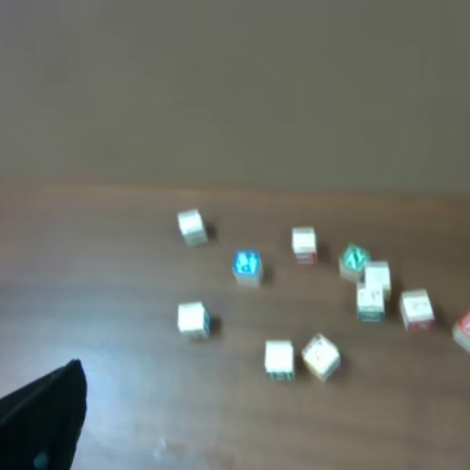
Please say if the pale wooden cube at column 321, row 354 is on the left or right of the tool.
Answer:
right
The gripper tips — how far from the bee cube at column 417, row 306? [mm] No need to be exact. Just the number.
Answer:
422
If the end effector travels 670 mm straight along where it's pointed, does it stop short of the pale wooden cube at column 321, row 354?
Answer:
no
